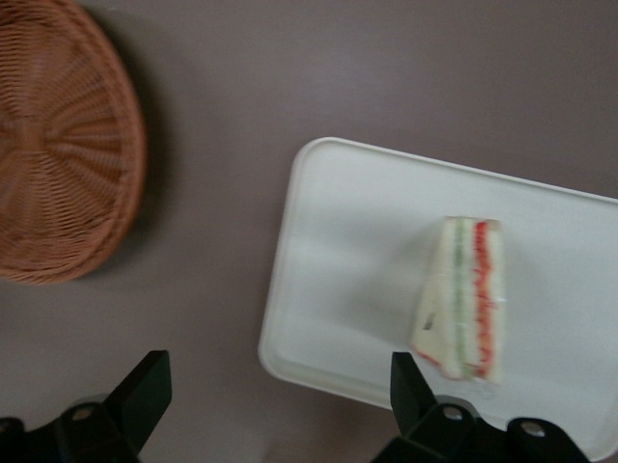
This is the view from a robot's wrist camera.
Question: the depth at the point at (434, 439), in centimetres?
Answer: Around 9.3 centimetres

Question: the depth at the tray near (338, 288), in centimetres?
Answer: Around 38.8 centimetres

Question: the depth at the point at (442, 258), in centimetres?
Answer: Around 32.4 centimetres

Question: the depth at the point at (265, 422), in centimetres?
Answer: Around 44.4 centimetres

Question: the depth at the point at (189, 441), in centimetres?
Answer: Around 46.9 centimetres

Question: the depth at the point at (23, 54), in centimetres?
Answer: Around 36.9 centimetres

